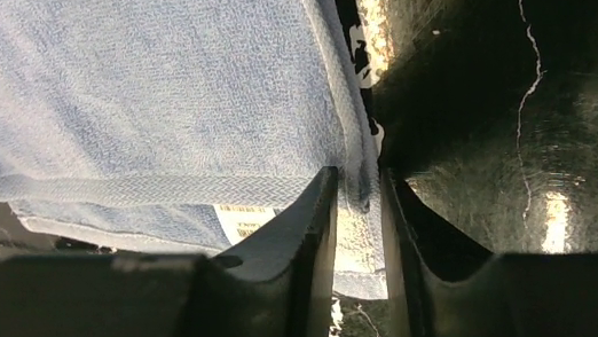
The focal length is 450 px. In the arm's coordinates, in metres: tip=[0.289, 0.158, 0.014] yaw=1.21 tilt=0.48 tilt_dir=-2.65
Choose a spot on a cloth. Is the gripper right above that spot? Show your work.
Cloth: at (173, 80)
Where the gripper would land: (360, 174)
Error right in the picture ≈ -0.069 m
Error up in the picture ≈ 0.025 m
Picture right, in the arm's axes = (cos(yaw), sin(yaw)) = (cos(1.21), sin(1.21)) = (0.353, 0.936)
Picture up, in the arm's axes = (-sin(yaw), cos(yaw)) = (-0.936, 0.353)
Move = error right · picture right + error up · picture up = -0.069 · (0.353, 0.936) + 0.025 · (-0.936, 0.353) = (-0.048, -0.056) m
Goal = tip + move = (0.289, 0.158) + (-0.048, -0.056) = (0.241, 0.102) m
Distance to move = √((-0.048)² + (-0.056)²) = 0.074 m
Lined up (within 0.02 m)? 0.074 ≥ 0.02, so no
